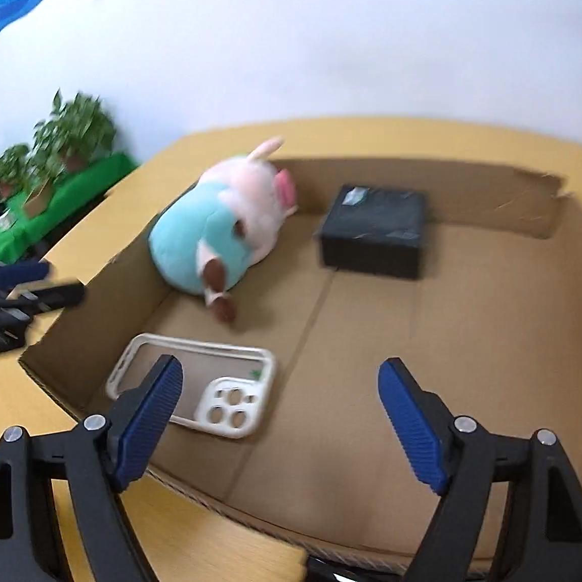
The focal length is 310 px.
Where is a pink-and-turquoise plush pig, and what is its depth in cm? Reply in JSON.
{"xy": [223, 223], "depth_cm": 26.9}
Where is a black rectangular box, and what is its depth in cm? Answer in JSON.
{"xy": [373, 231], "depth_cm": 27.3}
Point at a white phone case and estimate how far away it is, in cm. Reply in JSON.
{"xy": [198, 382], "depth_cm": 24.1}
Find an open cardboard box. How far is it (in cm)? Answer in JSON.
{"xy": [456, 329], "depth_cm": 22.4}
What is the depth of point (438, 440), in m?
0.065
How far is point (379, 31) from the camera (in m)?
0.551
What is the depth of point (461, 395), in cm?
18.4
